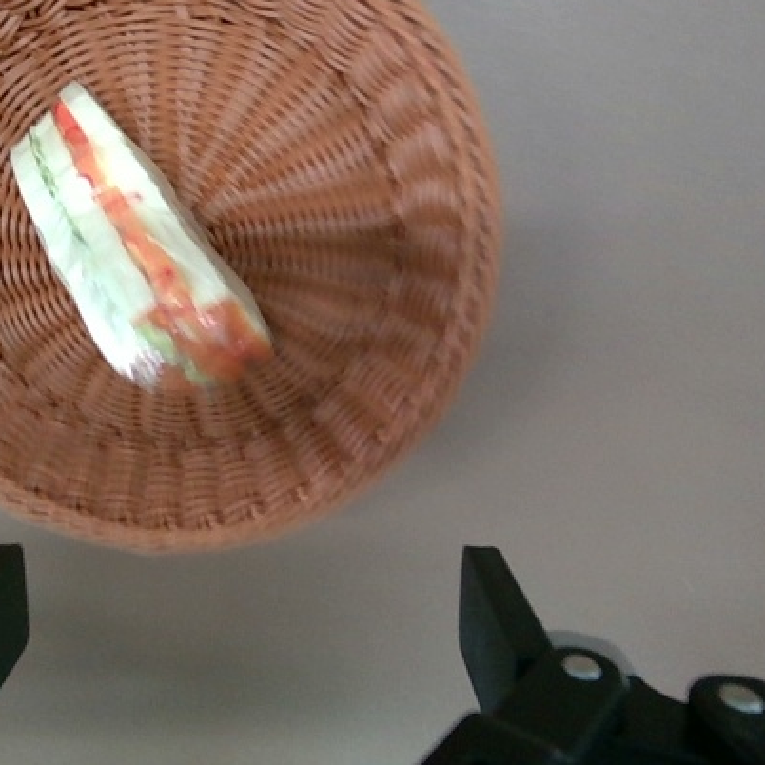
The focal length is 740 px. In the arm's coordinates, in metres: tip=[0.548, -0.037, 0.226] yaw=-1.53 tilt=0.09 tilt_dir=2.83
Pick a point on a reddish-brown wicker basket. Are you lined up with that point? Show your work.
Reddish-brown wicker basket: at (337, 103)
Spot straight below the gripper: (289, 322)
Error right in the picture: about 0.023 m
Error up in the picture: about 0.104 m
Picture right, in the arm's axes = (cos(yaw), sin(yaw)) = (cos(-1.53), sin(-1.53)) = (0.041, -0.999)
Picture up, in the arm's axes = (-sin(yaw), cos(yaw)) = (0.999, 0.041)
Move = error right * picture right + error up * picture up = 0.023 * (0.041, -0.999) + 0.104 * (0.999, 0.041) = (0.105, -0.019) m
Goal = tip + move = (0.548, -0.037) + (0.105, -0.019) = (0.653, -0.056) m
Distance to move = sqrt(0.105^2 + (-0.019)^2) = 0.107 m
Lined up (within 0.02 m)? 0.107 >= 0.02, so no
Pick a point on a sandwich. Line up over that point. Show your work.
Sandwich: at (139, 263)
Spot straight below the gripper: (289, 322)
Error right in the picture: about -0.048 m
Error up in the picture: about 0.047 m
Picture right, in the arm's axes = (cos(yaw), sin(yaw)) = (cos(-1.53), sin(-1.53)) = (0.041, -0.999)
Picture up, in the arm's axes = (-sin(yaw), cos(yaw)) = (0.999, 0.041)
Move = error right * picture right + error up * picture up = -0.048 * (0.041, -0.999) + 0.047 * (0.999, 0.041) = (0.045, 0.050) m
Goal = tip + move = (0.548, -0.037) + (0.045, 0.050) = (0.593, 0.013) m
Distance to move = sqrt(0.045^2 + 0.050^2) = 0.067 m
Lined up before the move (within 0.02 m)? 0.067 >= 0.02, so no
